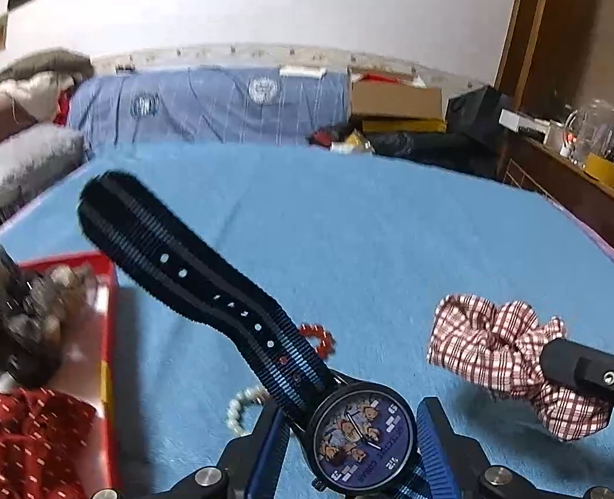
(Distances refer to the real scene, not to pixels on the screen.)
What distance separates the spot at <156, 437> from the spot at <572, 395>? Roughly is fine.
Around 20 cm.

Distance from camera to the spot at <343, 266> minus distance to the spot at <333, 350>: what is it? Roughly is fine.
Around 9 cm.

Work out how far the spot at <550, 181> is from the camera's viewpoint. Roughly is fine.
Around 85 cm.

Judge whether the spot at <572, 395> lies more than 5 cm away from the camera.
Yes.

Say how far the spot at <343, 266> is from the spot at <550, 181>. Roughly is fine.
Around 87 cm.

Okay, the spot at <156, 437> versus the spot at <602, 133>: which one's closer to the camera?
The spot at <156, 437>.

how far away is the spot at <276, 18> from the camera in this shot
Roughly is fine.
Around 155 cm.

